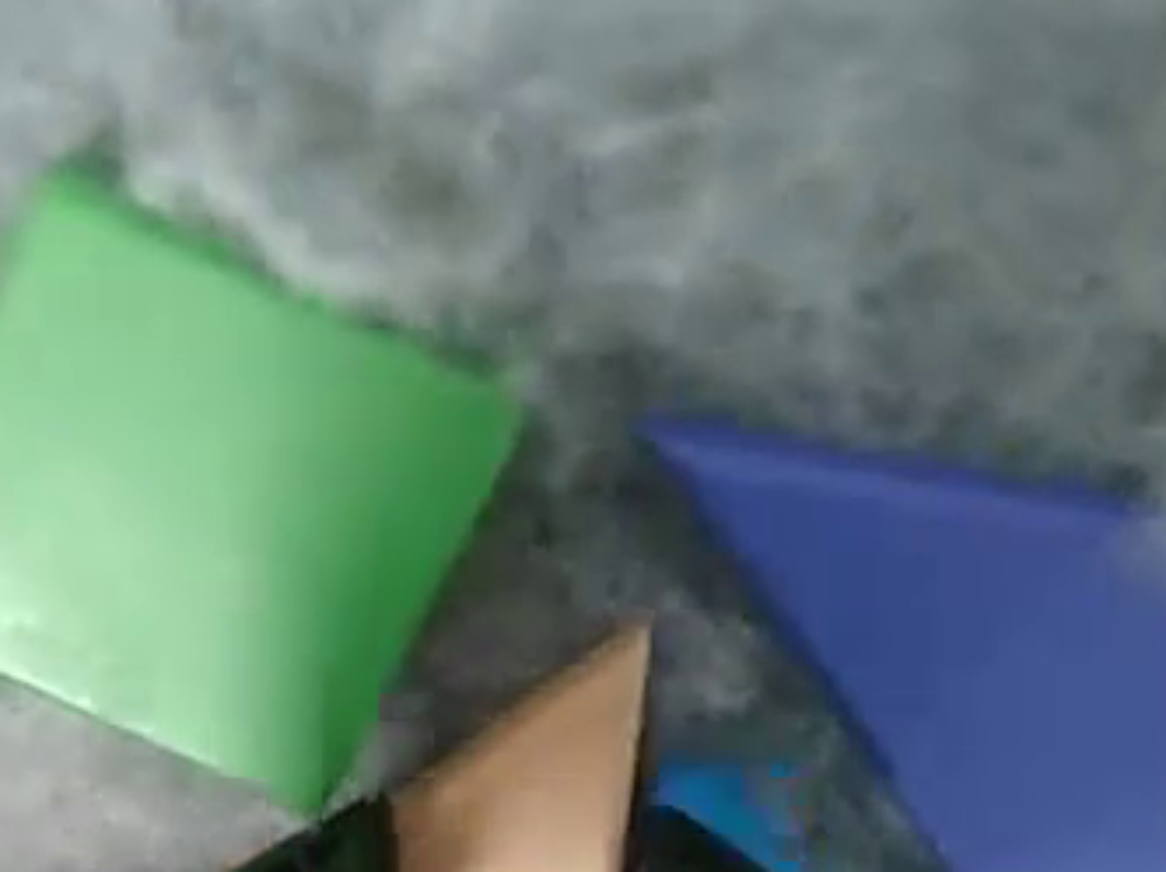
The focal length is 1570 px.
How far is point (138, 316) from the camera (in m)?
0.11
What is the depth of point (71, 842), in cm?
13.1
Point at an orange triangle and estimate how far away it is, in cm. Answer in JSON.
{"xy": [509, 828], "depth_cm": 11.7}
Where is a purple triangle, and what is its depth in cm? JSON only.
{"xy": [1055, 677], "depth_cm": 11.3}
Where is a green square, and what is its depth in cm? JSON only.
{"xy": [204, 488], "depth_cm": 11.0}
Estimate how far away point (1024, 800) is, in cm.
11.7
